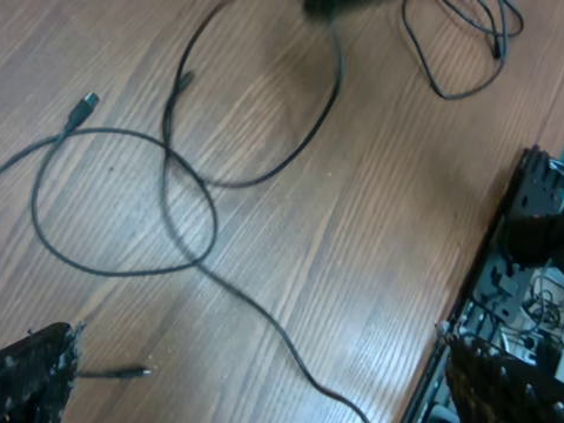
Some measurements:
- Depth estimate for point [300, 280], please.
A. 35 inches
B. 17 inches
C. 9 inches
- B
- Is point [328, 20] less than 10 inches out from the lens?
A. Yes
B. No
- B
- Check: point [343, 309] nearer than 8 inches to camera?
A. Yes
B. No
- B
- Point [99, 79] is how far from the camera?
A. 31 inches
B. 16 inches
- B
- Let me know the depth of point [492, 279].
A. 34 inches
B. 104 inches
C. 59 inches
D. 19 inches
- D
